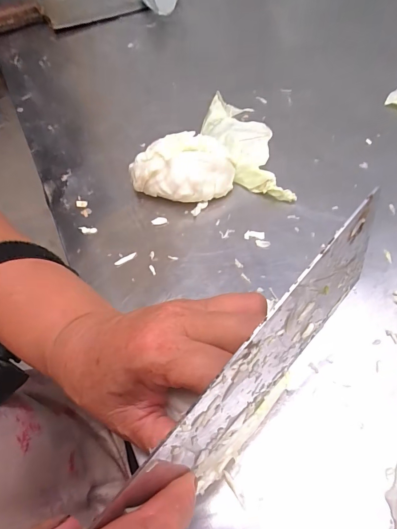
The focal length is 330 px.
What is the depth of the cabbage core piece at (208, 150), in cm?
32.4
